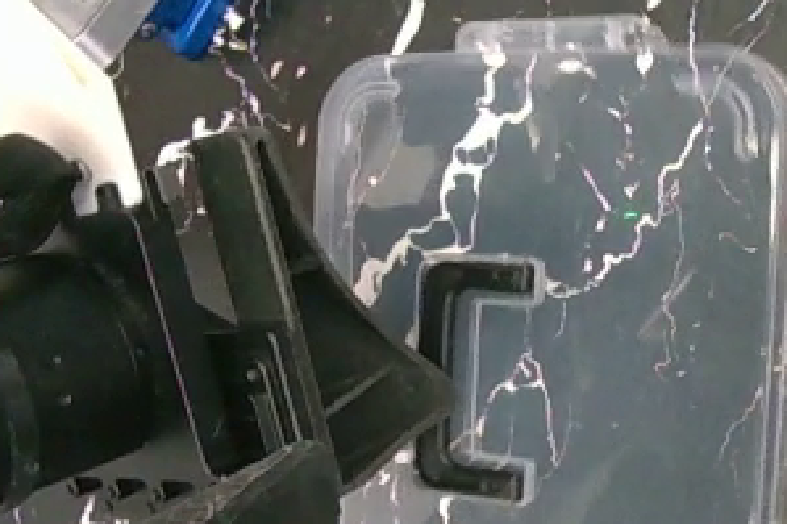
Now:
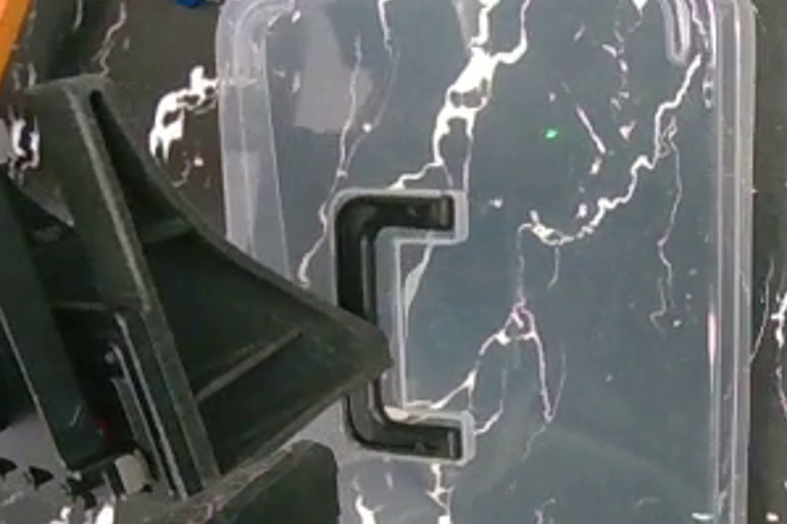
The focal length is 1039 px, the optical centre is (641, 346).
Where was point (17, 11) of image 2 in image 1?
hidden
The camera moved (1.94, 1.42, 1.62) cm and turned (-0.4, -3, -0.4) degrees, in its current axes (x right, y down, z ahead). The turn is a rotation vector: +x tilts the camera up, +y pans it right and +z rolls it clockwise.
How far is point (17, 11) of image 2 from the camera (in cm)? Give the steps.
Same point in image 1: hidden, so can't triangulate
Estimated depth ≈ 40.8 cm
